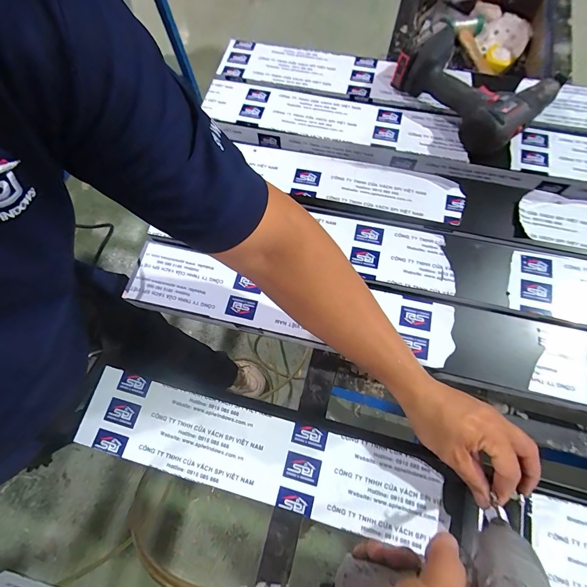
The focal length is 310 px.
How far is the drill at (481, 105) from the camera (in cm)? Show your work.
Endpoints: (419, 36), (524, 129)
Actual span ≈ 24.0 cm
Span in pixels = √((524 − 419)² + (129 − 36)²) = 140 px
Distance = focal length × actual span ÷ span in pixels = 310 × 24.0 ÷ 140 = 53.1 cm
